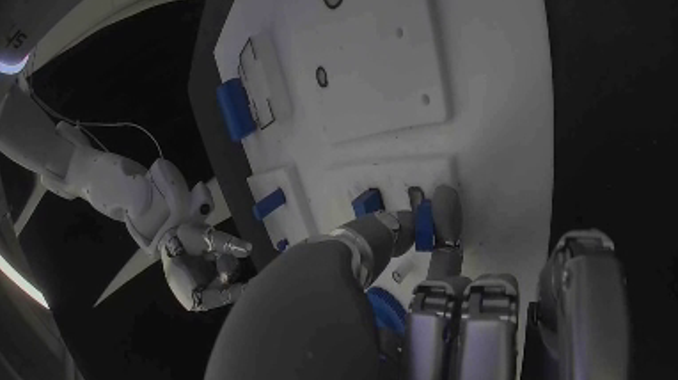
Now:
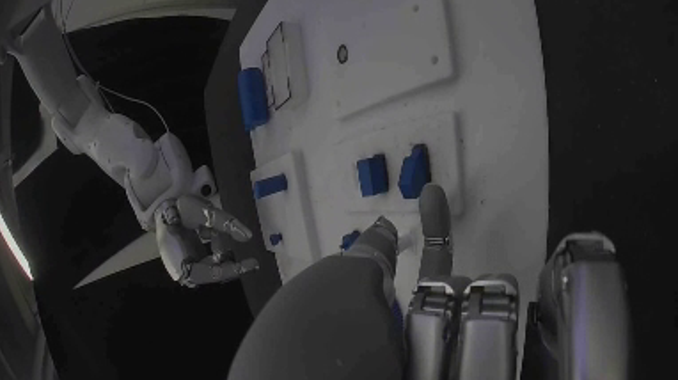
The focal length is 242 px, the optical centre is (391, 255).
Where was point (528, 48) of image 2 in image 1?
[536, 89]
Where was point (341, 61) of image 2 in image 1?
[321, 84]
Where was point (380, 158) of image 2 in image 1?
[376, 193]
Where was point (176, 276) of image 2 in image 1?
[188, 305]
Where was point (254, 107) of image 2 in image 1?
[240, 121]
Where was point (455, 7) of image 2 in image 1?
[447, 28]
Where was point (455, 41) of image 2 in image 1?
[448, 71]
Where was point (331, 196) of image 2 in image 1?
[331, 212]
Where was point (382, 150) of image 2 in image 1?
[377, 184]
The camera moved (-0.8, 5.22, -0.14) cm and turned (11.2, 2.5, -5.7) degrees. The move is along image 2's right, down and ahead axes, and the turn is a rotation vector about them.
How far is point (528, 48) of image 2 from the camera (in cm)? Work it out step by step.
In image 1: (536, 89)
Lens distortion: too large to triangulate
Depth by eye ≈ 9.5 cm
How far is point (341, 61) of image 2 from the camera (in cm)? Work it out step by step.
In image 1: (321, 84)
Lens distortion: too large to triangulate
Depth by eye ≈ 16.4 cm
